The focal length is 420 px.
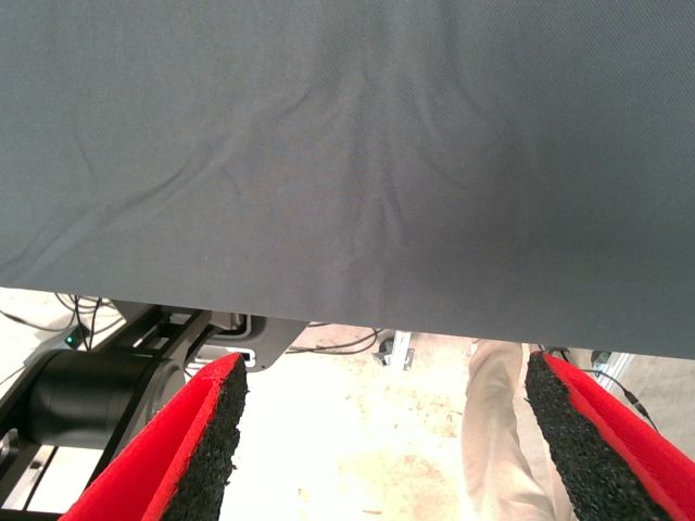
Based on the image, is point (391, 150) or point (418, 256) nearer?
point (391, 150)

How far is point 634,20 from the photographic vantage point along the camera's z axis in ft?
0.568

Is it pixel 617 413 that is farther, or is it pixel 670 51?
pixel 670 51

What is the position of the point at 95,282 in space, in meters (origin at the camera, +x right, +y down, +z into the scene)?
(-0.155, 0.009, 0.252)

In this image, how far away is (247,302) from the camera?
10.08 inches

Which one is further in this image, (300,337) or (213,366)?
(300,337)

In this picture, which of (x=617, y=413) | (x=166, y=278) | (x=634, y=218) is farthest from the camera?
(x=166, y=278)

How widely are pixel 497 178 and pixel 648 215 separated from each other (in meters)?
0.084

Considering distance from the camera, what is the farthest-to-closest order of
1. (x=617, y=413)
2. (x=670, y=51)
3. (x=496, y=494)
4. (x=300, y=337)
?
(x=300, y=337) → (x=496, y=494) → (x=670, y=51) → (x=617, y=413)

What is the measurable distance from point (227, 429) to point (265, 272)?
0.544 feet

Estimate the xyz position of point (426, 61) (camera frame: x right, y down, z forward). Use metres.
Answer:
(0.034, -0.092, 0.184)

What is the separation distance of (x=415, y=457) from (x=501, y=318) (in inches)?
60.44

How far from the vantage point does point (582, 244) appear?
0.226 metres

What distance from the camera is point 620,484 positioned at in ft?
0.215

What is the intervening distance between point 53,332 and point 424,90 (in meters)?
1.479

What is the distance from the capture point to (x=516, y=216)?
0.220 metres

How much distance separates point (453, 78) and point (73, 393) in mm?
540

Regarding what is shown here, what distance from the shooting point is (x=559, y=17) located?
0.174 meters

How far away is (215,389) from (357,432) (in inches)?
62.30

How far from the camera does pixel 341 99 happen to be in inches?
7.65

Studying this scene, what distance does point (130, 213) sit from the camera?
0.749 feet

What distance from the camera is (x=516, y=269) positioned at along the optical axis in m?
0.235

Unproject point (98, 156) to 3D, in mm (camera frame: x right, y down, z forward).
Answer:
(-129, -57, 212)
